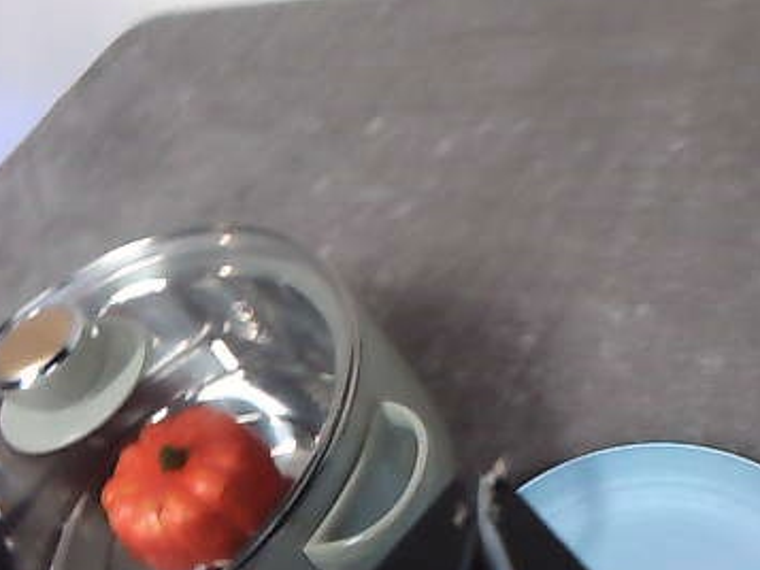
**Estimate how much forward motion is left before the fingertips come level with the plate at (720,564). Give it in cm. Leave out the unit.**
25

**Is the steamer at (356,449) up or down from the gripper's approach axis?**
down

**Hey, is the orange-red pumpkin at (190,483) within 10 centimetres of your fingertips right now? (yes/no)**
No.

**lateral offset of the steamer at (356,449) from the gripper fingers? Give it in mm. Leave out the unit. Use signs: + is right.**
-49

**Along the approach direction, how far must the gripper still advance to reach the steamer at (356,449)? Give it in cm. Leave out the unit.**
23

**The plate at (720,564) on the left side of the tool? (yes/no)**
No.

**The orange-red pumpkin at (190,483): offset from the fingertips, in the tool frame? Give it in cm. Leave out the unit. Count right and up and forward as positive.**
[-13, -15, 26]

